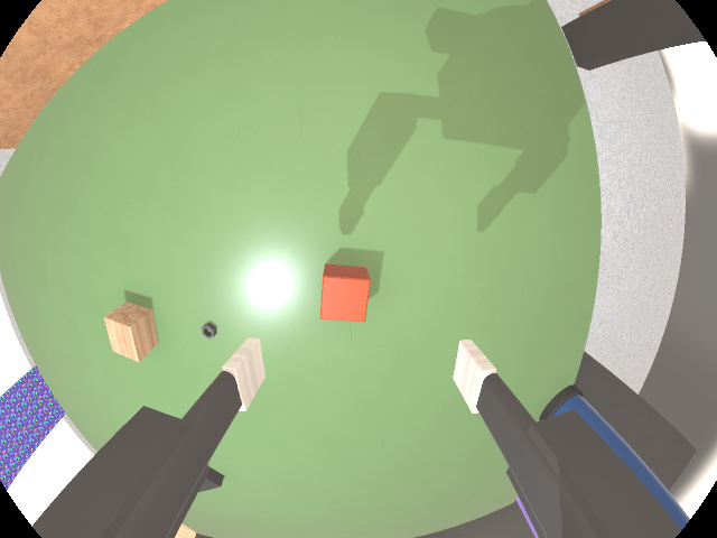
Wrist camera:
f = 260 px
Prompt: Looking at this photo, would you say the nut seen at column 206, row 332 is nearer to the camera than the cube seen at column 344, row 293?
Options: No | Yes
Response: No

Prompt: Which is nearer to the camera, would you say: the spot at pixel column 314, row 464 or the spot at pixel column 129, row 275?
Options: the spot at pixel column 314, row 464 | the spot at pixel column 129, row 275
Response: the spot at pixel column 129, row 275

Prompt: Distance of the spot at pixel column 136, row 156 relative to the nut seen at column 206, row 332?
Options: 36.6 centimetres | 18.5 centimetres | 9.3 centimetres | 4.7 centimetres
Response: 18.5 centimetres

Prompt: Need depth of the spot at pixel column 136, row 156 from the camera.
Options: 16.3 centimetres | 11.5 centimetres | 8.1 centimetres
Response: 16.3 centimetres

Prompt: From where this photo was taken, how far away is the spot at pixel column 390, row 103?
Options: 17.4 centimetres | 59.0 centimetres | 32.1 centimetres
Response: 17.4 centimetres

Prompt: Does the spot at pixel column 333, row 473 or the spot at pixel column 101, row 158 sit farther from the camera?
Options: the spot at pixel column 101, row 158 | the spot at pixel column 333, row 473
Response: the spot at pixel column 333, row 473

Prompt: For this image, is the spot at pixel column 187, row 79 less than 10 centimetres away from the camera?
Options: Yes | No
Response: No

